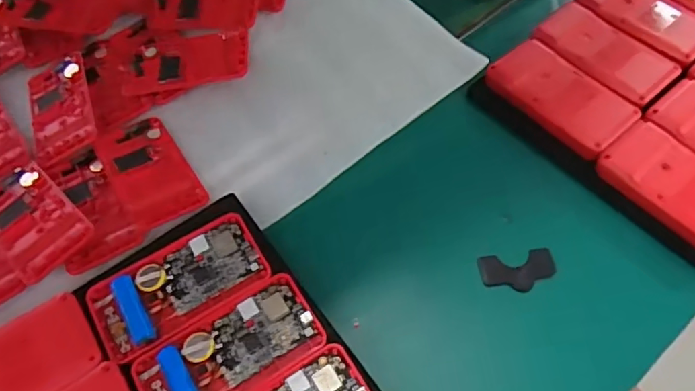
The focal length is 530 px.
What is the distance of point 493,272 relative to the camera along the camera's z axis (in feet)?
1.316

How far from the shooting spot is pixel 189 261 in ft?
1.295

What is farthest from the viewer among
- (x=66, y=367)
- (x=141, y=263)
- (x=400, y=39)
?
(x=400, y=39)

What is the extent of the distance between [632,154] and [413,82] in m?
0.183

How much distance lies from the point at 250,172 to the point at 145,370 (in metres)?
0.173

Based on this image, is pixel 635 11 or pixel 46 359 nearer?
pixel 46 359

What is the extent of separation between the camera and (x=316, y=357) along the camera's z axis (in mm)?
358

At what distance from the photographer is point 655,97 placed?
1.448ft

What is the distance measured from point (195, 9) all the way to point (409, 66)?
223 mm

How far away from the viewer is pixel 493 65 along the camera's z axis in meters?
0.469

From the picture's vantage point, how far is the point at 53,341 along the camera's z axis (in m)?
0.362

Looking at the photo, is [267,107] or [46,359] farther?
[267,107]

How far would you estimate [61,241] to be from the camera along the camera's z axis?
0.411 metres

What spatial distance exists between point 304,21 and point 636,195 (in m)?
0.325

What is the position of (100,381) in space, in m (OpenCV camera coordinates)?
(-0.162, 0.122, 0.350)

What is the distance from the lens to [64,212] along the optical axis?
16.82 inches

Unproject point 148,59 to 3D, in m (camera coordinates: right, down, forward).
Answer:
(-0.190, -0.130, 0.511)

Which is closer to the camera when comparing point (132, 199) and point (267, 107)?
point (132, 199)

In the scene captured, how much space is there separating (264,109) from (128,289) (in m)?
0.193

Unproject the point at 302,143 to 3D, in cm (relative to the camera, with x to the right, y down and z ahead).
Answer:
(-3.8, -4.5, 45.7)

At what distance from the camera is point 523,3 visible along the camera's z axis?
54.8 centimetres

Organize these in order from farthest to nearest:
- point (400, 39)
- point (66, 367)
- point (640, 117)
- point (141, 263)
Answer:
point (400, 39), point (640, 117), point (141, 263), point (66, 367)

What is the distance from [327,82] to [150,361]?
27.1 centimetres
